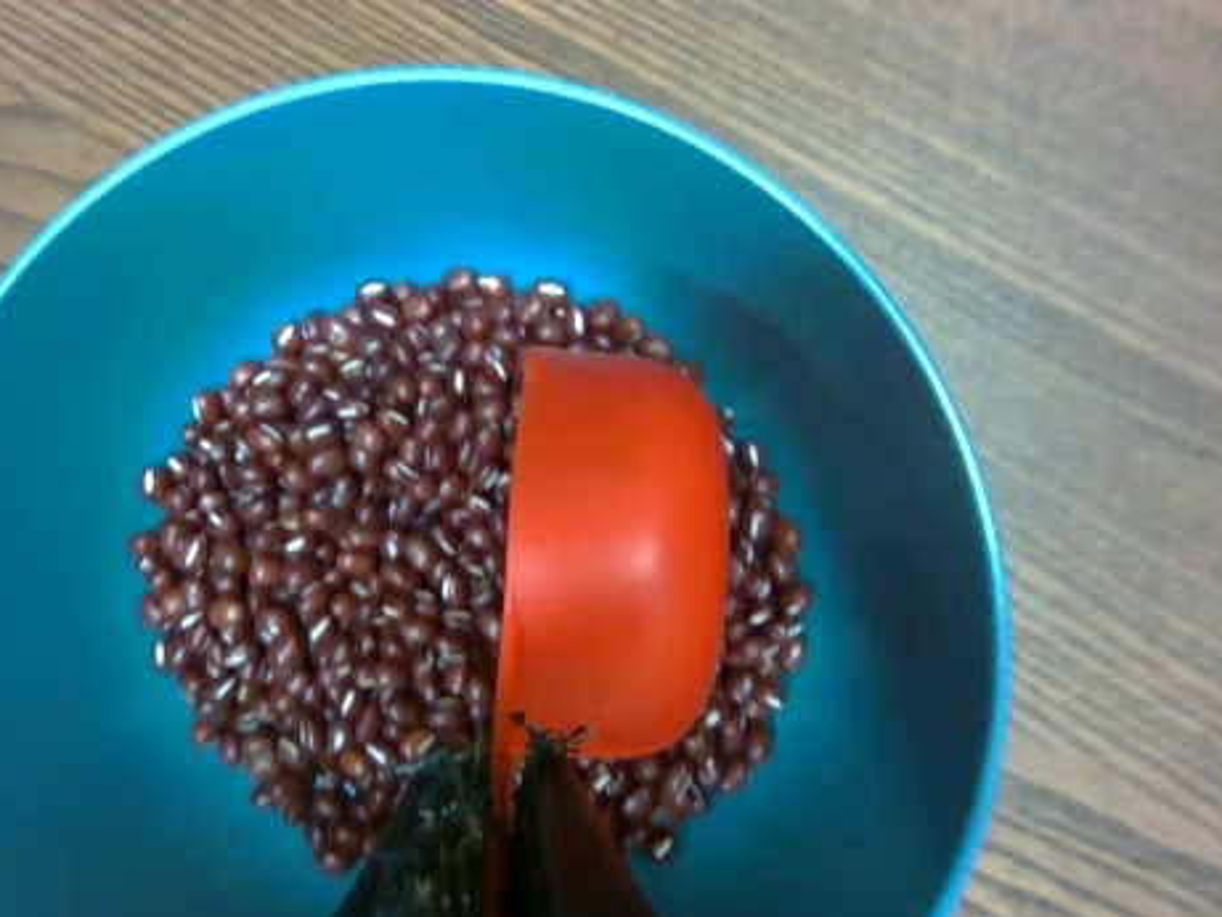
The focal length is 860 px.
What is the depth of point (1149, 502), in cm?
21.0
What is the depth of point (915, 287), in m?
0.218
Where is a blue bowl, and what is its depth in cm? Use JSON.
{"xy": [96, 846], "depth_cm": 15.1}
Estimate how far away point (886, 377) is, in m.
0.123
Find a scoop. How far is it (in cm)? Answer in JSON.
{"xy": [616, 512], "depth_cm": 10.7}
